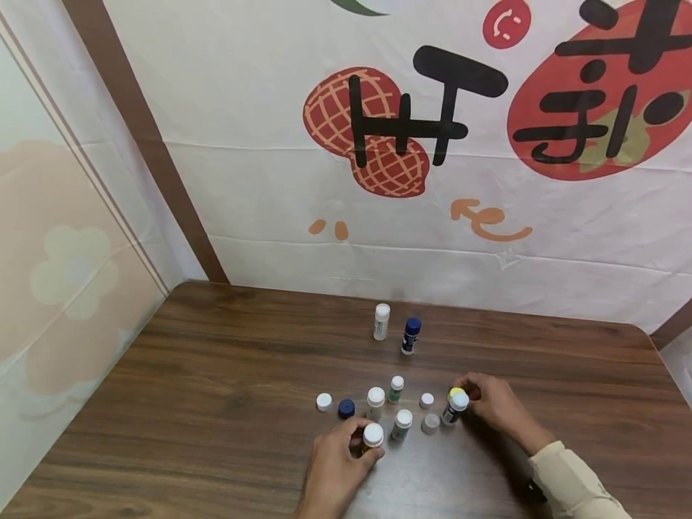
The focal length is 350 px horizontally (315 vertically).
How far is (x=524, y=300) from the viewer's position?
2.246 ft

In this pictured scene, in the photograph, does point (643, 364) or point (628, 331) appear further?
point (628, 331)

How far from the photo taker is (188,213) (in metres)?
0.632

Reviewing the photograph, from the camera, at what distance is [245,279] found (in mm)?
758

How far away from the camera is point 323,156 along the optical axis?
508 millimetres

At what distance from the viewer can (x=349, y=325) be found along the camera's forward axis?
703mm

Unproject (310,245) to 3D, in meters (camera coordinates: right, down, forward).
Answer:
(-0.064, -0.029, 0.645)

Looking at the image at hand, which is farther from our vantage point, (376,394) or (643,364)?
(643,364)

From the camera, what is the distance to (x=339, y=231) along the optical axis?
614 millimetres

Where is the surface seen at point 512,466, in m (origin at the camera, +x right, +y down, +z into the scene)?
(0.245, 0.340, 0.490)

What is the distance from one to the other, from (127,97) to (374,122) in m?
0.325

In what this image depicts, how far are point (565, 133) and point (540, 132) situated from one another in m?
0.033

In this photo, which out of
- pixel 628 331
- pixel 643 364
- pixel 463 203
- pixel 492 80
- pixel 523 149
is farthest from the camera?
pixel 628 331

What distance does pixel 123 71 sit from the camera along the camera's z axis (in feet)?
1.511

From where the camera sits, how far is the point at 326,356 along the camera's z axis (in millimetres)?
649

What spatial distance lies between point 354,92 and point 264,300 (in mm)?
494

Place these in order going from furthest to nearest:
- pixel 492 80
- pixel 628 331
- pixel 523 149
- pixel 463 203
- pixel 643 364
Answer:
pixel 628 331 → pixel 643 364 → pixel 463 203 → pixel 523 149 → pixel 492 80

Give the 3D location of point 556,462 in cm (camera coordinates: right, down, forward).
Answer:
(25.1, 26.9, 39.0)

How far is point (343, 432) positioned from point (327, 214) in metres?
0.358

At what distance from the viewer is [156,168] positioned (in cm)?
56.9

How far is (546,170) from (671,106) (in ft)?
0.521

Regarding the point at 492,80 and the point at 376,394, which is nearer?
the point at 492,80

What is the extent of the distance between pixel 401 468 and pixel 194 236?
56.0cm
